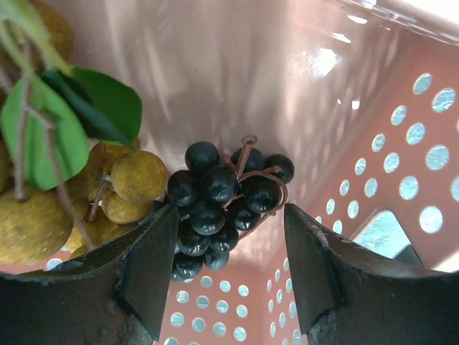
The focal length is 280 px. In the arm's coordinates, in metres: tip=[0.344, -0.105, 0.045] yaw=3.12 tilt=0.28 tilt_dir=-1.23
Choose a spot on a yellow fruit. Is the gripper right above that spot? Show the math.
Yellow fruit: at (139, 174)
Where the gripper would land: (229, 208)
Error right in the picture ≈ -0.031 m
Error up in the picture ≈ 0.039 m
Picture right, in the arm's axes = (cos(yaw), sin(yaw)) = (cos(3.12), sin(3.12)) = (-1.000, 0.022)
Picture up, in the arm's axes = (-sin(yaw), cos(yaw)) = (-0.022, -1.000)
Move = error right × picture right + error up × picture up = -0.031 × (-1.000, 0.022) + 0.039 × (-0.022, -1.000) = (0.030, -0.040) m
New position = tip + move = (0.344, -0.105) + (0.030, -0.040) = (0.374, -0.145) m
Distance to move = √(0.030² + (-0.040)²) = 0.050 m
Lined up (within 0.02 m)? 0.050 ≥ 0.02, so no
